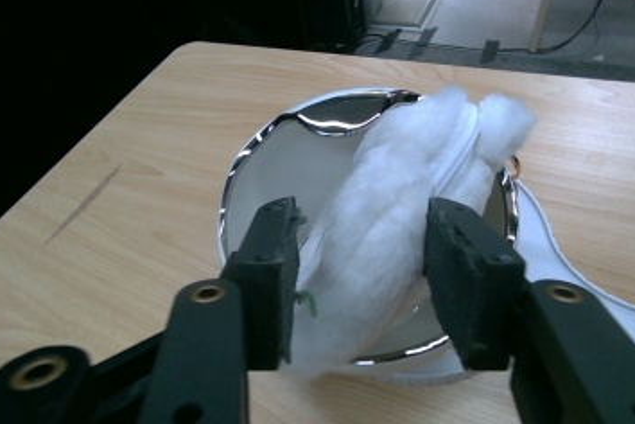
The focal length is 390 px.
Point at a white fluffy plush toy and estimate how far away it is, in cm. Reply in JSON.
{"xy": [438, 144], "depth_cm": 11.7}
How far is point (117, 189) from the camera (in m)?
0.339
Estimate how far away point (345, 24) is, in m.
1.364
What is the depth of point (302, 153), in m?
0.184
